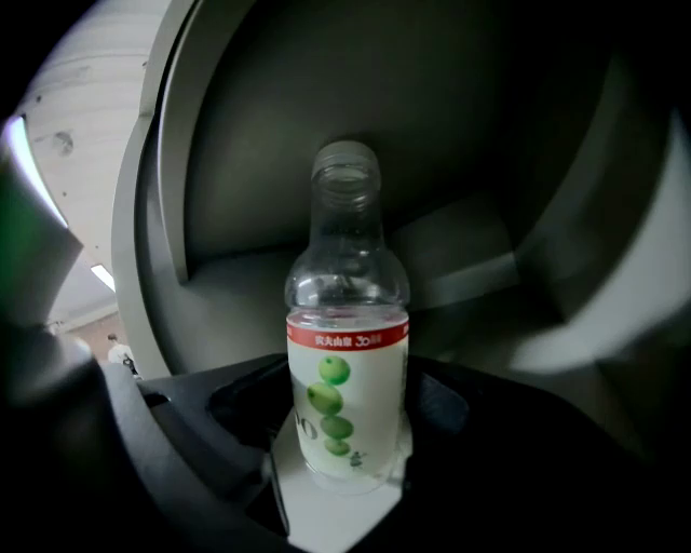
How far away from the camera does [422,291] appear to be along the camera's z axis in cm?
33.2

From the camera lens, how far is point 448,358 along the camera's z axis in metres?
0.177

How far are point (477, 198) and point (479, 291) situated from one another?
171mm

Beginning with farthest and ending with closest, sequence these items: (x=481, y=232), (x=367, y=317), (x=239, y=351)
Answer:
(x=481, y=232), (x=239, y=351), (x=367, y=317)

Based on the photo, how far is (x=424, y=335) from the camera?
250mm

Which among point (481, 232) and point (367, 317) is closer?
point (367, 317)

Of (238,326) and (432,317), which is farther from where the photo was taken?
(432,317)

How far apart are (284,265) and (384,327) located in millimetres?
177

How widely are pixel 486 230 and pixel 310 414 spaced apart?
345mm

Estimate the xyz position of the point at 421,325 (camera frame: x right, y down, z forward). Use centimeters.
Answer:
(13.5, 9.3, 28.3)

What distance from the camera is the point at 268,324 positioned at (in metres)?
0.162

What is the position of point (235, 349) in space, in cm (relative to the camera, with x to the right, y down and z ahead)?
(-10.9, 7.1, 13.1)

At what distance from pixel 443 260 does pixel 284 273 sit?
0.285m

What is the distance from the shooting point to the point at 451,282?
29.1cm

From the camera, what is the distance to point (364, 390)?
0.056 metres

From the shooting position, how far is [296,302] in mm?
67

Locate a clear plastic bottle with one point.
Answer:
(349, 355)

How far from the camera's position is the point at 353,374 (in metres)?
0.056
